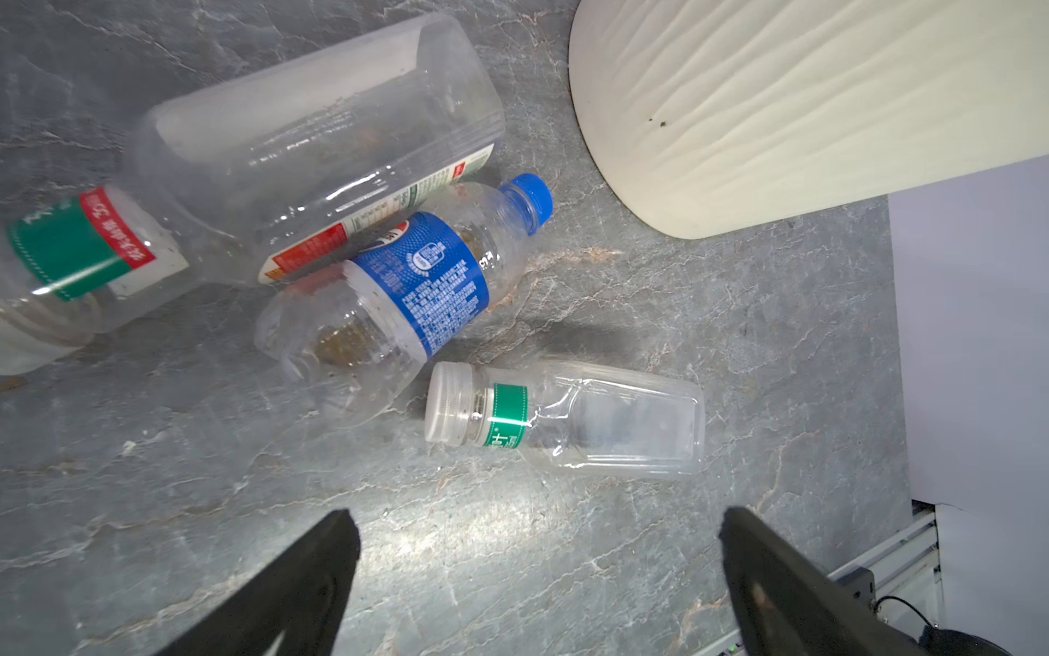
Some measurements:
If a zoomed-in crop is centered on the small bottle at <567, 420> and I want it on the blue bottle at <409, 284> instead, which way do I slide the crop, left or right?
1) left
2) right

1)

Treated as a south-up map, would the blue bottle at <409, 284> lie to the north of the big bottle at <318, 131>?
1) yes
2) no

1)

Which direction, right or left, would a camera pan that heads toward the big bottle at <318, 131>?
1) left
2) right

1)

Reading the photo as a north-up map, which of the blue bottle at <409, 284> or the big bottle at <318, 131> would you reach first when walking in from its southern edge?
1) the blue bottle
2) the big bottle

1)

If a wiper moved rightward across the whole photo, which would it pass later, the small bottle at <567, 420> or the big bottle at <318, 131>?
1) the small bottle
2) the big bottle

1)

